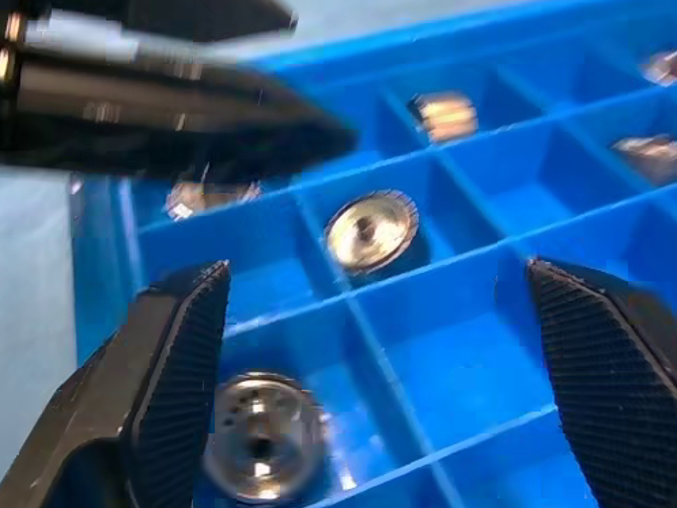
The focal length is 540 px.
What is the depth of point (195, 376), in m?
0.078
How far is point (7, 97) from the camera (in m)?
0.089
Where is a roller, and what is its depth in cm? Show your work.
Location: (253, 435)
Endpoints: (256, 506), (281, 376)
Size in the image = sqrt((281 - 256)^2 + (506 - 376)^2) = 132 px
Real size: about 3.4 cm
Depth = focal length * real size / size in the image = 540 * 3.4 / 132 = 13.9 cm
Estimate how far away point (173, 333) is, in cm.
7.2
